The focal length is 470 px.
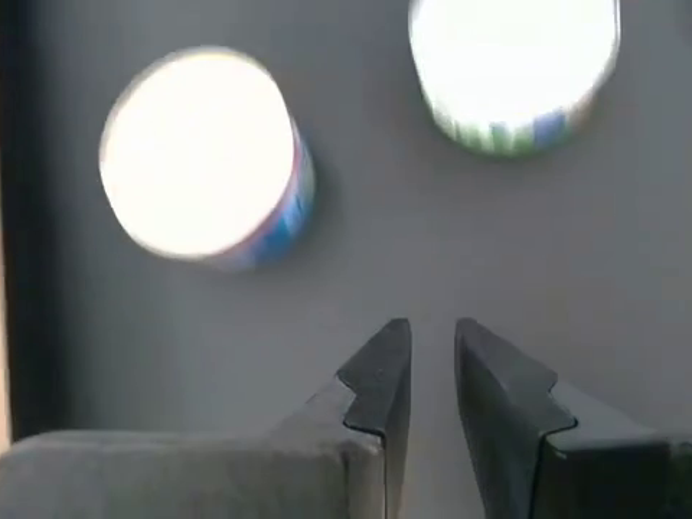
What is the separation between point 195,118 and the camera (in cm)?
21.0

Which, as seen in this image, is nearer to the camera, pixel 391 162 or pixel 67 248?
pixel 391 162

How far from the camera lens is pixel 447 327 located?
8.03 inches

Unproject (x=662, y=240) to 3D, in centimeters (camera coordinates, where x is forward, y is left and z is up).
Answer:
(18.9, -13.7, 0.8)

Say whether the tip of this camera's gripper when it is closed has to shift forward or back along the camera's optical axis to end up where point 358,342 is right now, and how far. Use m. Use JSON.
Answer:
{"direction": "forward", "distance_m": 0.105}

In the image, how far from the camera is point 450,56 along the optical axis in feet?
0.65

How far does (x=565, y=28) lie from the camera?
0.621 feet

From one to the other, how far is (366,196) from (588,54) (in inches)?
4.47

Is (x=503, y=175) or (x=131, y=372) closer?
(x=503, y=175)

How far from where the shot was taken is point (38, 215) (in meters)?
0.28

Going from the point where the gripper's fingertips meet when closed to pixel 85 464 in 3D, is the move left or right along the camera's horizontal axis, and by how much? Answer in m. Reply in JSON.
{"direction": "left", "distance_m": 0.040}

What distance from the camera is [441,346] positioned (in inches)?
7.98

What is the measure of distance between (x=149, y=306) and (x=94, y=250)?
4.8 centimetres

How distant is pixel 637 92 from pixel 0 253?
1.008 feet

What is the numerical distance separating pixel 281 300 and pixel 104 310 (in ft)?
0.32

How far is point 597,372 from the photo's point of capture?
184 mm

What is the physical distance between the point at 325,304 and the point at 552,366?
0.10 meters

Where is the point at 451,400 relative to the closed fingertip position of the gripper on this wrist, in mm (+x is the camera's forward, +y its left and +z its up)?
(89, -26, -40)

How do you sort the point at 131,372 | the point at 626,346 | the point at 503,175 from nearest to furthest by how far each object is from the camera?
the point at 626,346, the point at 503,175, the point at 131,372

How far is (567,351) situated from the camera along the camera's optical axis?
0.19 metres

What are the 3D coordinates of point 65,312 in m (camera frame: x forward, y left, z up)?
(0.256, 0.146, -0.028)

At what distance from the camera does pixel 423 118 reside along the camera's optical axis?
23.1cm

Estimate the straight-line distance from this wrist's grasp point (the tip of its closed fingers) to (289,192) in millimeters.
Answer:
109

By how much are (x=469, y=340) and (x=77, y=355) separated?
227 mm

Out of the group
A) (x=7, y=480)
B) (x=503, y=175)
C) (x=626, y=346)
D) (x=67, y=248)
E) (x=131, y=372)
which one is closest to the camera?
(x=7, y=480)

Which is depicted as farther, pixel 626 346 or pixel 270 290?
pixel 270 290

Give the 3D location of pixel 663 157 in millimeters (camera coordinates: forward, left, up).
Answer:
(196, -143, 46)
